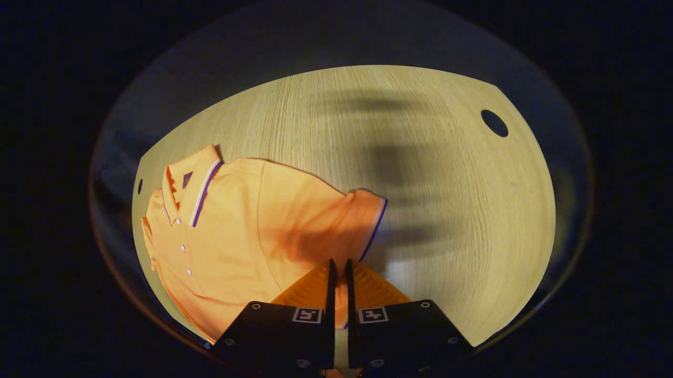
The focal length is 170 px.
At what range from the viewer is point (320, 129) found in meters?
0.159

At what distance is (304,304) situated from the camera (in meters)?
0.076

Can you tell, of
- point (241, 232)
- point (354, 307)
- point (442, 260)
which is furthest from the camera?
point (241, 232)

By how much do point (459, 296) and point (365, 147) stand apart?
19.0cm

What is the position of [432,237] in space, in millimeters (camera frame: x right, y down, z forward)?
(80, 42, 121)

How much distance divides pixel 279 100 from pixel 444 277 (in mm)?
292

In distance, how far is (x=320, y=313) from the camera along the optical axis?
6.3 centimetres

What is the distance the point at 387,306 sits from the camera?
65mm

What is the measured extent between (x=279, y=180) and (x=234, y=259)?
4.49 inches

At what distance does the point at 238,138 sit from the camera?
17.4 cm

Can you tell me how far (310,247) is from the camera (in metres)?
0.142

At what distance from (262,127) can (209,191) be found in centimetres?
11.2

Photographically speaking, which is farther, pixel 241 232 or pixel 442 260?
pixel 241 232

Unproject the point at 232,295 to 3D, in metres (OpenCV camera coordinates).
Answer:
(-0.129, 0.141, 0.138)

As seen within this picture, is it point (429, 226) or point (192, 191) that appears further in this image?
point (192, 191)

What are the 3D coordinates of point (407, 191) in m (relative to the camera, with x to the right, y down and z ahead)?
(0.059, -0.001, 0.134)

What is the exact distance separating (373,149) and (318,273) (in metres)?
0.129

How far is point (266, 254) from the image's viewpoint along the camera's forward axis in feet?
0.479

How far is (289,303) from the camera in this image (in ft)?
0.251

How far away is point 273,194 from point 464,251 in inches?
7.61

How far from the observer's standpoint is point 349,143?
15.1 cm

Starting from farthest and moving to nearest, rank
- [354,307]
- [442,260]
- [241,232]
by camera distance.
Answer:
[241,232], [442,260], [354,307]

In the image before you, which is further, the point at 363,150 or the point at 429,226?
the point at 363,150
